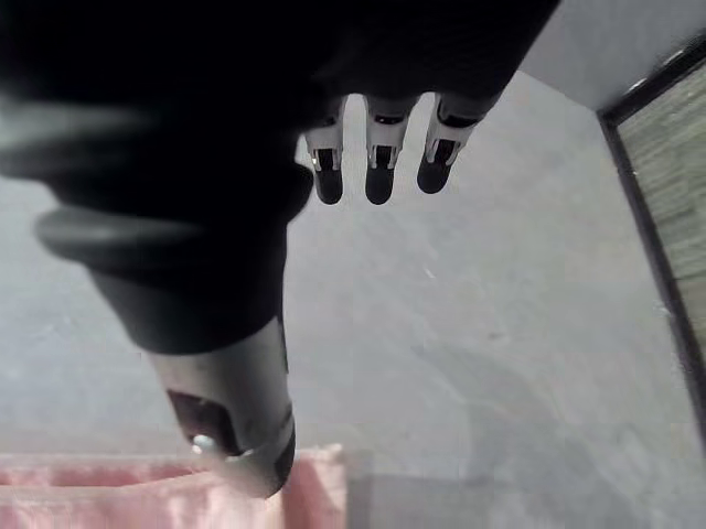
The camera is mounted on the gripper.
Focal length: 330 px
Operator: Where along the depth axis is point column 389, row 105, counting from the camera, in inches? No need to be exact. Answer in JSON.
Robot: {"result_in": 5}
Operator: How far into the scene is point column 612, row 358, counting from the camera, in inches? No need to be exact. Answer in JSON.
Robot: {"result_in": 17}
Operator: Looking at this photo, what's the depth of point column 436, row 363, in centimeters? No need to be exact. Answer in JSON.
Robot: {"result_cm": 36}
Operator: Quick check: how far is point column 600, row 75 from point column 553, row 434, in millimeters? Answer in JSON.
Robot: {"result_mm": 683}
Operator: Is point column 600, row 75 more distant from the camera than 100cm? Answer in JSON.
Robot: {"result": false}
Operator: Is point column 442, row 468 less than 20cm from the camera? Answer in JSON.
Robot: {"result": false}
